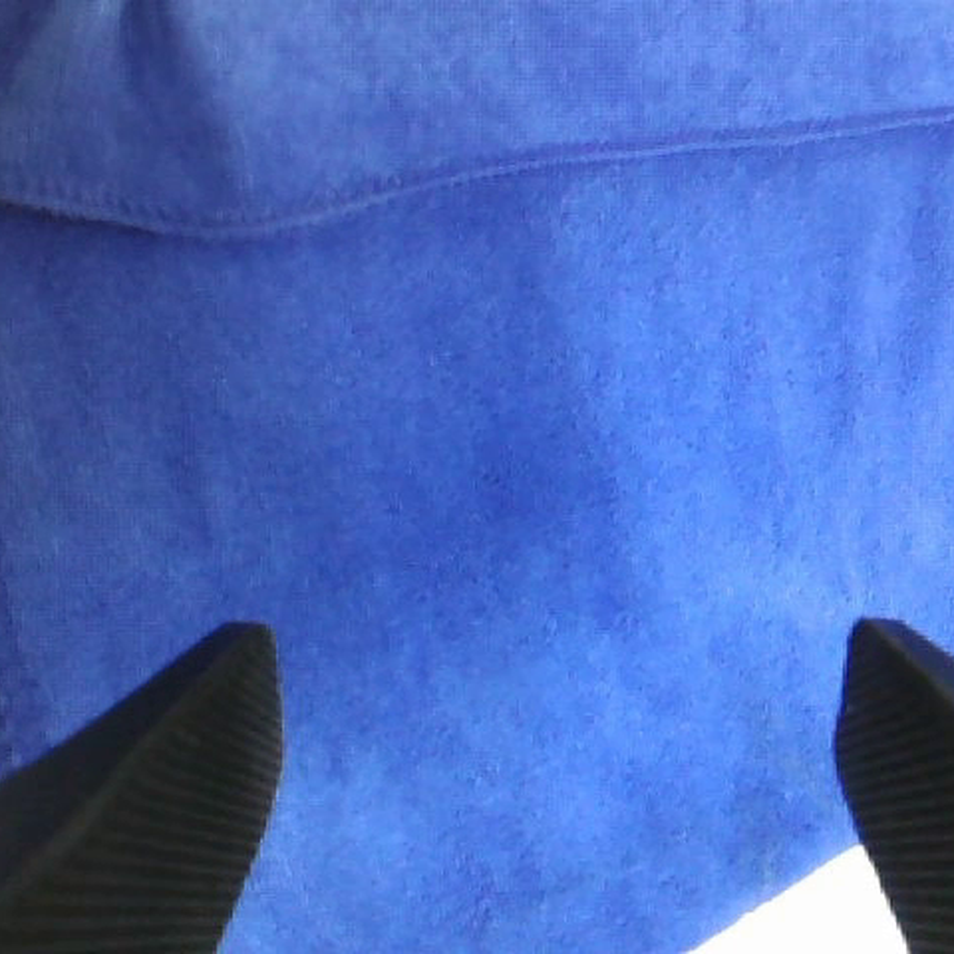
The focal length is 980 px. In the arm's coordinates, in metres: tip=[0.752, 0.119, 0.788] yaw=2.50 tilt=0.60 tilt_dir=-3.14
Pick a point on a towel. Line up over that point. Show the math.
Towel: pixel (583, 458)
Going straight down, the gripper lands at: (387, 606)
Error right in the picture ≈ 0.042 m
Error up in the picture ≈ 0.026 m
Picture right, in the arm's axes = (cos(yaw), sin(yaw)) = (cos(2.50), sin(2.50)) = (-0.801, 0.598)
Picture up, in the arm's axes = (-sin(yaw), cos(yaw)) = (-0.598, -0.801)
Move = error right * picture right + error up * picture up = 0.042 * (-0.801, 0.598) + 0.026 * (-0.598, -0.801) = (-0.049, 0.004) m
Target = tip + move = (0.752, 0.119) + (-0.049, 0.004) = (0.703, 0.123) m
Distance to move = sqrt((-0.049)^2 + 0.004^2) = 0.049 m
Already lined up (within 0.02 m)? 0.049 >= 0.02, so no
